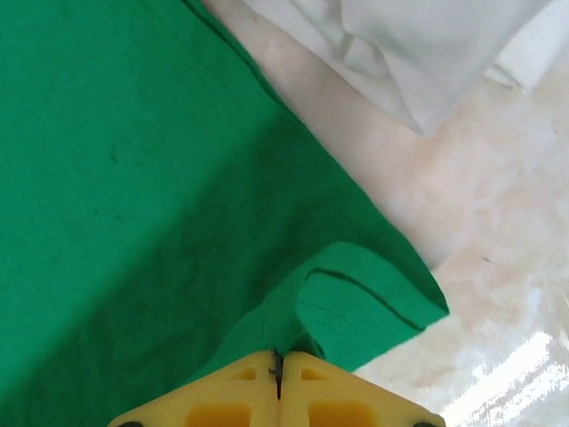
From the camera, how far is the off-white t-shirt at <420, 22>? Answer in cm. 12 cm.
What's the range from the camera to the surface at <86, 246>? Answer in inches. 9 in.
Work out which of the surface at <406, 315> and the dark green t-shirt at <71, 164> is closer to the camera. The surface at <406, 315>.
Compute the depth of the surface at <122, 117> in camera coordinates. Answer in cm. 21 cm.
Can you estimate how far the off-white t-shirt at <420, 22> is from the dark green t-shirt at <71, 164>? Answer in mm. 185 mm.
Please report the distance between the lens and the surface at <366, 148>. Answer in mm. 176 mm.
